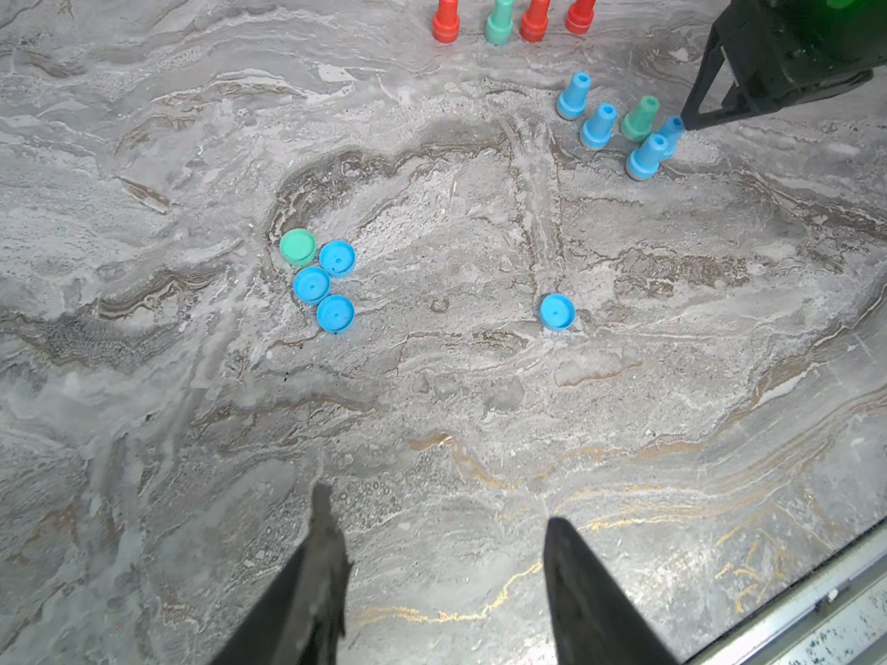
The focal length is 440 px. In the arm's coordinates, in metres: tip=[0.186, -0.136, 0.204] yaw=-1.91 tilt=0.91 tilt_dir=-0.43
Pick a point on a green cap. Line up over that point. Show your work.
Green cap: pixel (635, 125)
Spot straight below the gripper: (410, 526)
Offset right in the picture ≈ 0.190 m
Offset up in the picture ≈ 0.300 m
Picture right, in the arm's axes = (cos(yaw), sin(yaw)) = (cos(-1.91), sin(-1.91)) = (-0.333, -0.943)
Picture up, in the arm's axes = (-sin(yaw), cos(yaw)) = (0.943, -0.333)
Move = offset right × picture right + offset up × picture up = 0.190 × (-0.333, -0.943) + 0.300 × (0.943, -0.333) = (0.220, -0.279) m
New position = tip + move = (0.186, -0.136) + (0.220, -0.279) = (0.406, -0.415) m
Length of the move = √(0.220² + (-0.279)²) = 0.355 m
Lined up before moving (within 0.02 m)? 0.355 ≥ 0.02, so no
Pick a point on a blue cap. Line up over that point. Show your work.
Blue cap: pixel (334, 313)
Spot straight below the gripper: (410, 526)
Offset right in the picture ≈ -0.058 m
Offset up in the picture ≈ 0.128 m
Picture right, in the arm's axes = (cos(yaw), sin(yaw)) = (cos(-1.91), sin(-1.91)) = (-0.333, -0.943)
Picture up, in the arm's axes = (-sin(yaw), cos(yaw)) = (0.943, -0.333)
Move = offset right × picture right + offset up × picture up = -0.058 × (-0.333, -0.943) + 0.128 × (0.943, -0.333) = (0.140, 0.012) m
New position = tip + move = (0.186, -0.136) + (0.140, 0.012) = (0.326, -0.124) m
Length of the move = √(0.140² + 0.012²) = 0.141 m
Lined up before moving (within 0.02 m)? 0.141 ≥ 0.02, so no
